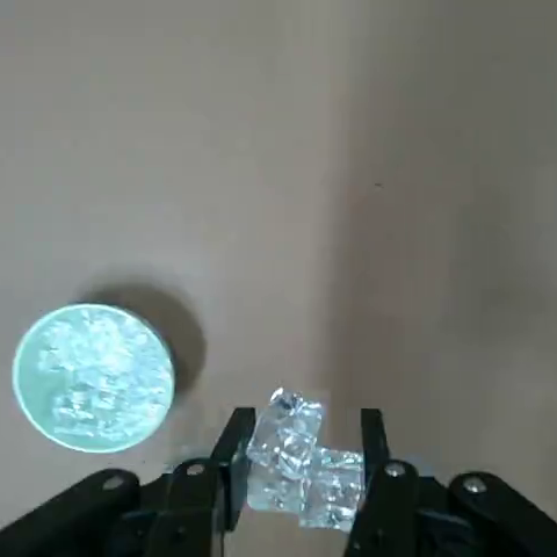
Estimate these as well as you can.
[request] What would you say the width of the dish near (93, 376) is?
1. 49.1 cm
2. 7.4 cm
3. 26.1 cm
4. 13.9 cm
[reply] 4
